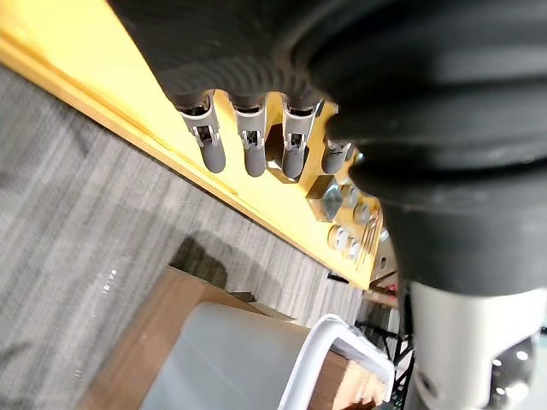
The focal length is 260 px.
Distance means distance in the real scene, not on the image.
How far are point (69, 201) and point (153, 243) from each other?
18.4 centimetres

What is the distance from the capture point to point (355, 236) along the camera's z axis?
0.998 meters

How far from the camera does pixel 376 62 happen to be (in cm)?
4.8

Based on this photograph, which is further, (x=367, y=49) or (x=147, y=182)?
(x=147, y=182)

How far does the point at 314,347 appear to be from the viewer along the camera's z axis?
321mm

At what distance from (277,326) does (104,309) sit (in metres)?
0.396

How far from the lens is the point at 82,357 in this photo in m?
0.519

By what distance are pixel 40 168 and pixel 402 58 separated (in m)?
0.602

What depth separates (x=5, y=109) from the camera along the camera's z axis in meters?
0.412

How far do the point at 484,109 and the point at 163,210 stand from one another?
66.8cm

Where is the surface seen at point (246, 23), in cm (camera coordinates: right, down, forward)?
(-0.8, -4.4, 6.0)

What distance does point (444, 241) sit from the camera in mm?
53

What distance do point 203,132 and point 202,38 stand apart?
8.0cm

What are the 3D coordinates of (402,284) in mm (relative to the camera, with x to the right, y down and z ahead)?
(31, 18, 68)

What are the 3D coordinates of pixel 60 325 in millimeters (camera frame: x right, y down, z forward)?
(-417, 210, 488)

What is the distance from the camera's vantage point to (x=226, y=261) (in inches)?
31.38

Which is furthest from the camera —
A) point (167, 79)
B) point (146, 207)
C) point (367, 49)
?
point (146, 207)

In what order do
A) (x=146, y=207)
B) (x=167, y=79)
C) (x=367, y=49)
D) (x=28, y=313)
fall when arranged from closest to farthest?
1. (x=367, y=49)
2. (x=167, y=79)
3. (x=28, y=313)
4. (x=146, y=207)

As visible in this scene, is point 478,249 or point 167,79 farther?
point 167,79

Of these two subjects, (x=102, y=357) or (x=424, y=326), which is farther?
(x=102, y=357)

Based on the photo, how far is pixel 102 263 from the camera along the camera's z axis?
0.536m

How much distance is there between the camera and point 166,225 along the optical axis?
0.637 m

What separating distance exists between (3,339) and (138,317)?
219 mm
